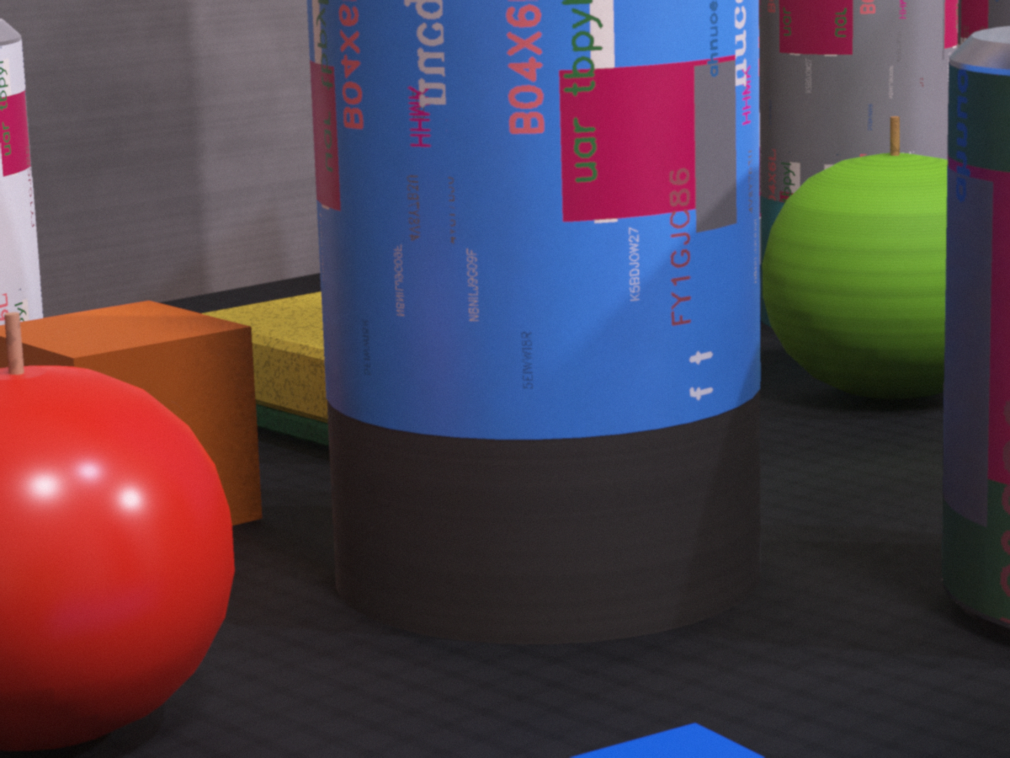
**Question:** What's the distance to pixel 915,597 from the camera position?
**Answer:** approximately 0.449 meters

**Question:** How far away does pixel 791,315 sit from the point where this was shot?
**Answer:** approximately 0.593 meters

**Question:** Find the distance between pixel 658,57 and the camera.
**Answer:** approximately 0.410 meters

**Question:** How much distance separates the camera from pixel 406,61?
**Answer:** approximately 0.410 meters

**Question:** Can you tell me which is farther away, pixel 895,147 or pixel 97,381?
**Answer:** pixel 895,147

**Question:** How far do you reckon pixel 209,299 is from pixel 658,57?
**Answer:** approximately 0.393 meters

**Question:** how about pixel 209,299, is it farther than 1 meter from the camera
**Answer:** no

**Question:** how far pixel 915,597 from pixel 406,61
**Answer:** approximately 0.146 meters

